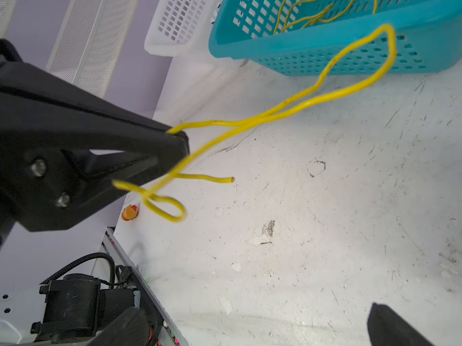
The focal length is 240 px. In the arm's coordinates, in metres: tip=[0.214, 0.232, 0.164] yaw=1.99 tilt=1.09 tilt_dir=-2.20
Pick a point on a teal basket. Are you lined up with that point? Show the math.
Teal basket: pixel (429, 7)
Spot straight below the gripper: (375, 304)
Offset right in the picture ≈ 0.086 m
Offset up in the picture ≈ 0.132 m
Picture right, in the arm's axes = (cos(yaw), sin(yaw)) = (cos(1.99), sin(1.99)) = (-0.407, 0.913)
Picture up, in the arm's axes = (-sin(yaw), cos(yaw)) = (-0.913, -0.407)
Move = offset right × picture right + offset up × picture up = 0.086 × (-0.407, 0.913) + 0.132 × (-0.913, -0.407) = (-0.156, 0.025) m
Target = tip + move = (0.214, 0.232) + (-0.156, 0.025) = (0.058, 0.257) m
Length of the move = √((-0.156)² + 0.025²) = 0.158 m
Lined up (within 0.02 m)? 0.158 ≥ 0.02, so no
